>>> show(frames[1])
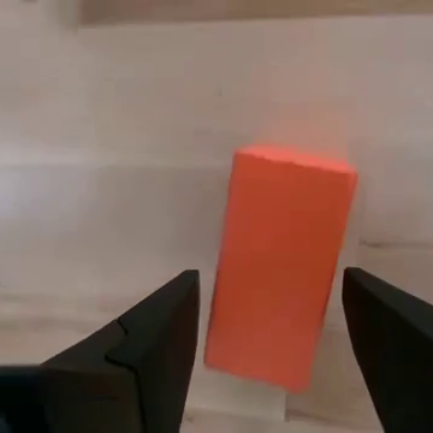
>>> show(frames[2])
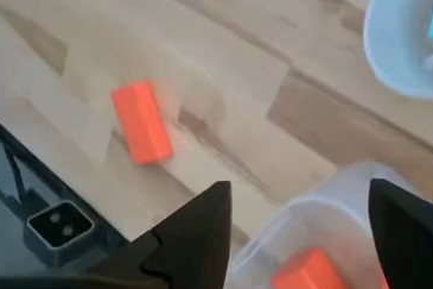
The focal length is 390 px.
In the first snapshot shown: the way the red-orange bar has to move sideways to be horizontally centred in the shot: left.
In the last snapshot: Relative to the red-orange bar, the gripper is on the right.
